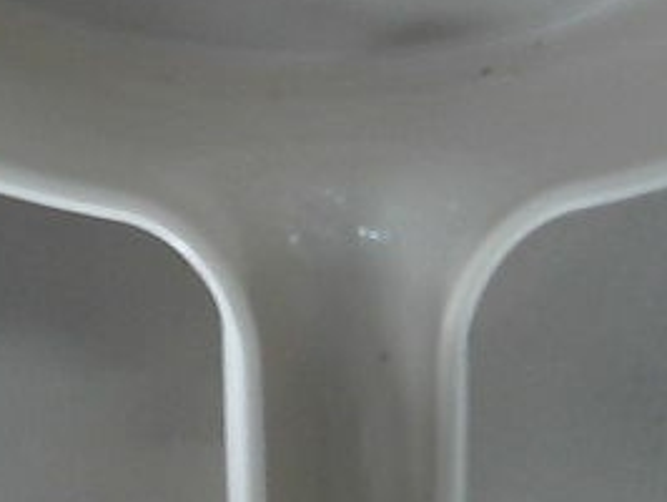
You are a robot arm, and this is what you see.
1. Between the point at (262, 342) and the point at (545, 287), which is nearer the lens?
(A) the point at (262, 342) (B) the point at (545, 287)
A
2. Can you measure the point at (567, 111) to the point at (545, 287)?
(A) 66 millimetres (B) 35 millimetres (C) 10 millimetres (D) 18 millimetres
A
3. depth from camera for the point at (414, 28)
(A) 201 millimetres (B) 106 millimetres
A
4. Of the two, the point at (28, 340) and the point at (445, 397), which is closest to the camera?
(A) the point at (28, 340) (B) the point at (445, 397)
B
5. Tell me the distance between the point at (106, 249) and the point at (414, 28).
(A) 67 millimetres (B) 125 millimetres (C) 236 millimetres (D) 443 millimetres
A
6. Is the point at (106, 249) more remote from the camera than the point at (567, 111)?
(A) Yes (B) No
A
